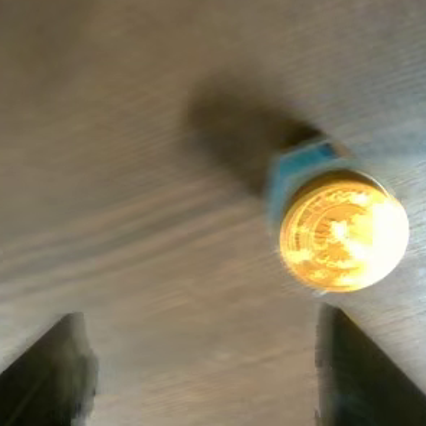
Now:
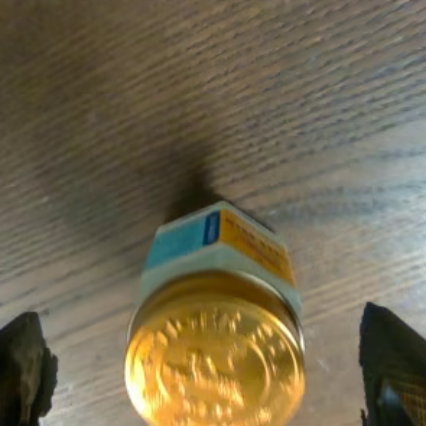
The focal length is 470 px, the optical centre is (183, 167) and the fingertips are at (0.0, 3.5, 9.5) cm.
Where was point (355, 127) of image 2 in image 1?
out of view
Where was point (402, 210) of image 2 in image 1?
out of view
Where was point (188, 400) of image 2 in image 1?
[327, 253]
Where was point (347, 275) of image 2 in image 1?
[412, 200]
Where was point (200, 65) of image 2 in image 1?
[323, 37]
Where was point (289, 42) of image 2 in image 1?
[389, 25]
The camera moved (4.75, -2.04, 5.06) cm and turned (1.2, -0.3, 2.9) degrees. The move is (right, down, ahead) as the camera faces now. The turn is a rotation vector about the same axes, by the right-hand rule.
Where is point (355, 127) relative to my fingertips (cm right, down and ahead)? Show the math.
Same point in image 1: out of view, so can't triangulate
Depth ≈ 13.3 cm
Right of the camera = (x − centre x) × depth / focal length = (355 − 183) × 13.3 / 470 = 4.9 cm
Down from the camera = (y − centre y) × depth / focal length = (127 − 167) × 13.3 / 470 = -1.1 cm
From the fingertips = (right, down, depth) − fingertips = (4.9, -1.1, 13.3) − (0.0, 3.5, 9.5) = (4.9, -4.6, 3.8) cm
Between the fingers? no
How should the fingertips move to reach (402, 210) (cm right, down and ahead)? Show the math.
Same point in image 1: out of view, so can't triangulate
Depth ≈ 13.9 cm
Right of the camera = (x − centre x) × depth / focal length = (402 − 183) × 13.9 / 470 = 6.5 cm
Down from the camera = (y − centre y) × depth / focal length = (210 − 167) × 13.9 / 470 = 1.3 cm
From the fingertips = (right, down, depth) − fingertips = (6.5, 1.3, 13.9) − (0.0, 3.5, 9.5) = (6.5, -2.2, 4.4) cm
Between the fingers? no
